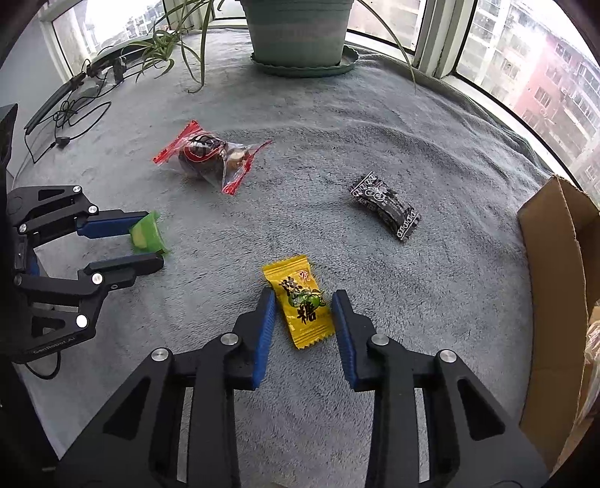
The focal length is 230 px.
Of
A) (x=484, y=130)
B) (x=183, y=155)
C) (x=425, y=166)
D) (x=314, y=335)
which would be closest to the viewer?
(x=314, y=335)

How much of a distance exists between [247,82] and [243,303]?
0.253 metres

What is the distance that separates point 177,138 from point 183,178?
0.114ft

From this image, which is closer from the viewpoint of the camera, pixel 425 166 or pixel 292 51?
pixel 425 166

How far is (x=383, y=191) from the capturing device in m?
0.145

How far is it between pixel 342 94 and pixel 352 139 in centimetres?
8.0

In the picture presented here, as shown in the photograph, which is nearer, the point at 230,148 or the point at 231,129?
the point at 230,148

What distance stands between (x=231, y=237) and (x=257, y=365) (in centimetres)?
8.8

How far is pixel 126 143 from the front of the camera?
0.629ft

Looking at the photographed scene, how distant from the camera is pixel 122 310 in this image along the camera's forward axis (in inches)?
4.64

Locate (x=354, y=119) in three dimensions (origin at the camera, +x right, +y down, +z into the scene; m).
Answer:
(0.049, -0.110, 0.192)

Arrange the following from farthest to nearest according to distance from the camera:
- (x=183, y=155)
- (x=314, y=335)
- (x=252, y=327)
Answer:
(x=183, y=155) → (x=314, y=335) → (x=252, y=327)

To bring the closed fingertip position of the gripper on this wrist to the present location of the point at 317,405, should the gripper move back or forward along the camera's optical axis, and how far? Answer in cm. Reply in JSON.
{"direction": "back", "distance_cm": 3.1}

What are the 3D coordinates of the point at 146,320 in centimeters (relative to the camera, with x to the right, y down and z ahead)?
(-9.8, 5.2, 11.6)

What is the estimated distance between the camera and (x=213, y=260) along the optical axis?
134 mm

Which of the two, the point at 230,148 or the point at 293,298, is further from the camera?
the point at 230,148

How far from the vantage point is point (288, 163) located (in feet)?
0.548

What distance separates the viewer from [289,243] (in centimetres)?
13.9

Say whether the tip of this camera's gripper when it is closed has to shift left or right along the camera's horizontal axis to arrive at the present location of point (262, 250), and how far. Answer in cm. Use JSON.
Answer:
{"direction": "left", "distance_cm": 2.4}

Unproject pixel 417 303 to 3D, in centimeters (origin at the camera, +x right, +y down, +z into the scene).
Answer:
(6.9, 3.9, 12.1)

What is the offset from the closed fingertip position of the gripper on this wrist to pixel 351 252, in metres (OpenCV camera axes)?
(0.029, -0.028, 0.007)

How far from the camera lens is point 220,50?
1.002 ft

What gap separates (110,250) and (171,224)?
0.206ft

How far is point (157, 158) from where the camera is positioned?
5.66 inches

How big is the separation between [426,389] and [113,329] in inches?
7.21

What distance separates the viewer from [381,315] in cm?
12.0

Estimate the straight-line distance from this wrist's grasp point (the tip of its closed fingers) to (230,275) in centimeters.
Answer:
4.5
